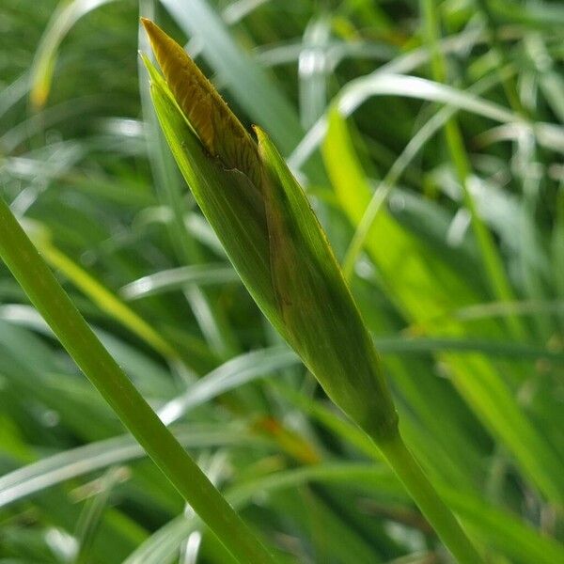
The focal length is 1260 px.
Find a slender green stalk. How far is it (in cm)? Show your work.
Pixel: (429, 500)
Edge pixels: (387, 440), (473, 563)
Size in the image = √((473 - 387)² + (563 - 440)²) = 150 px
Real size ≈ 2.9 cm
Distance from the camera = focal length · real size / size in the image = 1260 · 2.9 / 150 = 24.4 cm
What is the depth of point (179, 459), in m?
0.216
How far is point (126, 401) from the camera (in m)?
0.212
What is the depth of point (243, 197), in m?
0.231
